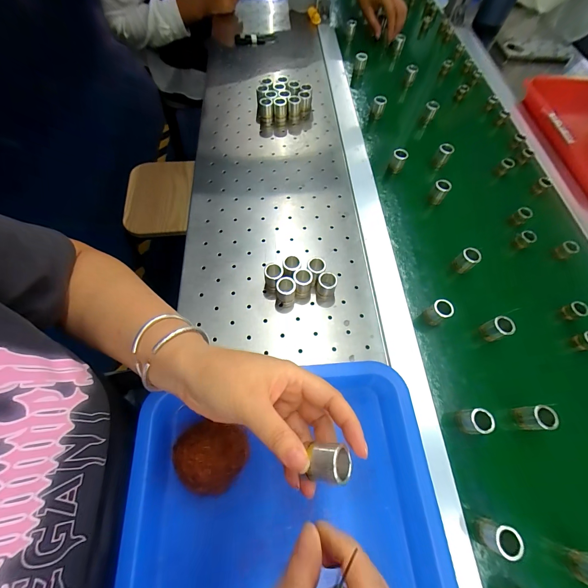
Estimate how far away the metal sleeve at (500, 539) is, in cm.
24.7
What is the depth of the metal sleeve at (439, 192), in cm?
43.3
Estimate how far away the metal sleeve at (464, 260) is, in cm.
38.3
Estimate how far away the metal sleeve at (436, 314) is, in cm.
34.2
